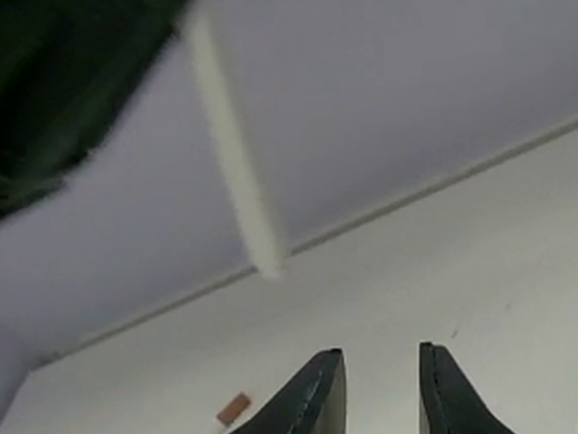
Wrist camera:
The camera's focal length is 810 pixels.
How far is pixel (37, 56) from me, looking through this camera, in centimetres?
It's roughly 24.1 centimetres from the lens.

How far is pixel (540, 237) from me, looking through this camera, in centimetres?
It's roughly 59.1 centimetres from the lens.

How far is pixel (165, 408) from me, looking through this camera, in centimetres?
It's roughly 77.2 centimetres from the lens.

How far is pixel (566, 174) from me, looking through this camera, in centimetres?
It's roughly 62.6 centimetres from the lens.

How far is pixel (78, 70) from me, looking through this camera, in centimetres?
It's roughly 24.1 centimetres from the lens.

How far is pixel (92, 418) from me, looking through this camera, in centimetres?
It's roughly 85.4 centimetres from the lens.

